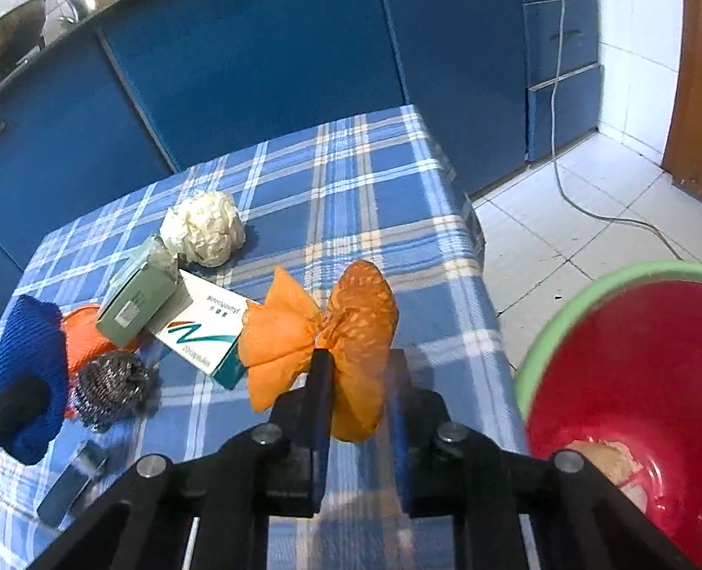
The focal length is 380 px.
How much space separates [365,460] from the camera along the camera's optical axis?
0.155 metres

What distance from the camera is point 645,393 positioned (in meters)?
0.262

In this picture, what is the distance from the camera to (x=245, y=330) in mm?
144

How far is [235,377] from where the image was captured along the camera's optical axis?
0.650 ft

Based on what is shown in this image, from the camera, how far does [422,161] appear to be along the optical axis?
27.9 centimetres

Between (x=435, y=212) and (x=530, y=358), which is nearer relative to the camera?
(x=530, y=358)

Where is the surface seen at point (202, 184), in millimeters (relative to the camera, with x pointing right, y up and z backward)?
(-152, 101, -359)

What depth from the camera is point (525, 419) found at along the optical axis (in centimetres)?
16.8

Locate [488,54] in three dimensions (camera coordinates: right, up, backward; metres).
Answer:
(0.314, 0.522, -0.712)

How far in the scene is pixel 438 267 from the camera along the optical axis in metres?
0.210

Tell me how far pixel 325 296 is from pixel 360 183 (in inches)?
4.19

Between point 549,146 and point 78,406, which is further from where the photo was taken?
point 549,146

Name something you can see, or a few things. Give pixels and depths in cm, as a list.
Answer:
- crumpled orange wrapper (326,330): 13.5 cm
- green box (136,293): 19.7 cm
- white-and-teal box (205,327): 20.5 cm
- steel scourer (109,389): 18.5 cm
- crumpled white paper ball (205,228): 23.7 cm

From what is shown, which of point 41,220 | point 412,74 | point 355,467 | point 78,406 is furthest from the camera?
point 412,74

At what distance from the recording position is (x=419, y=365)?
0.177 m

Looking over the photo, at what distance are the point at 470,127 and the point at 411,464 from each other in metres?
0.911

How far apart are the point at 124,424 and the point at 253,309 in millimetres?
143

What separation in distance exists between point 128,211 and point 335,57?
0.444 m
